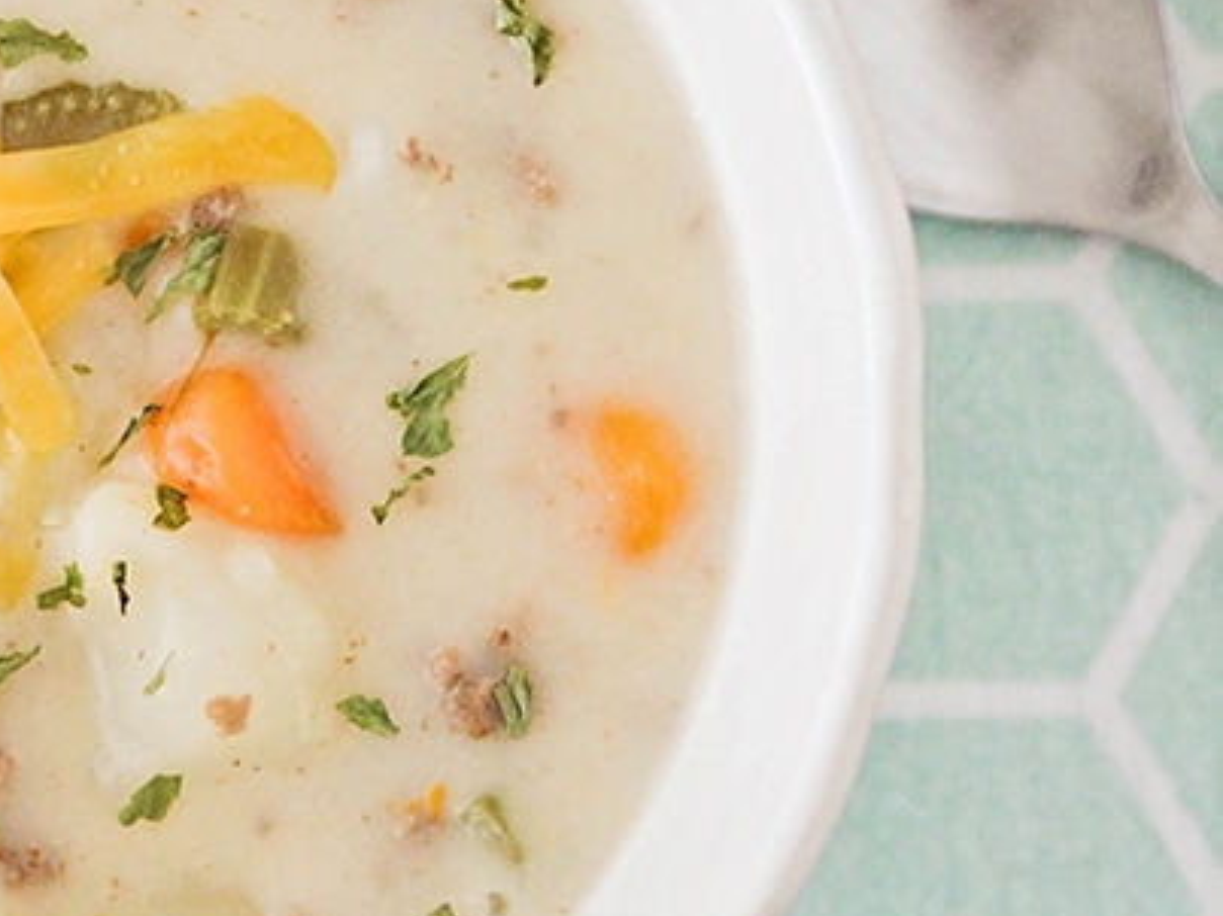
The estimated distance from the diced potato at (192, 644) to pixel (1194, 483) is 9.6 cm.
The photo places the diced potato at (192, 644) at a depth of 33.9 cm.
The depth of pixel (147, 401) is 34.0 cm.
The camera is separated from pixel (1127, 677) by 38.2 cm.
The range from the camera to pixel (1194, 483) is 38.2 cm.
